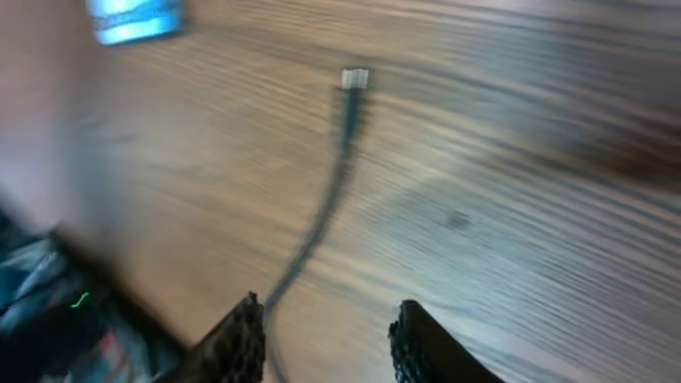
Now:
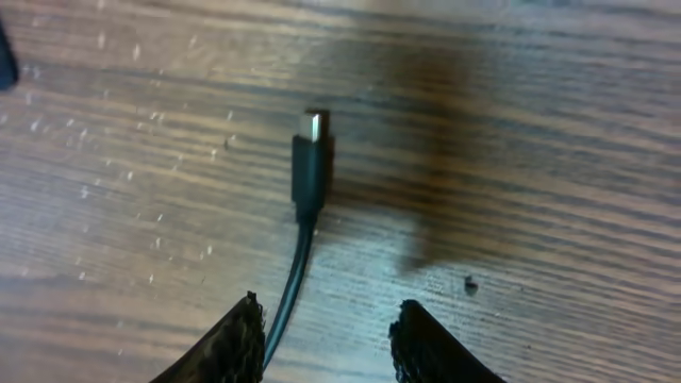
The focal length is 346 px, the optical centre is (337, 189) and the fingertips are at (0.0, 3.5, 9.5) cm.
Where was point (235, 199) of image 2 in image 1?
[303, 128]
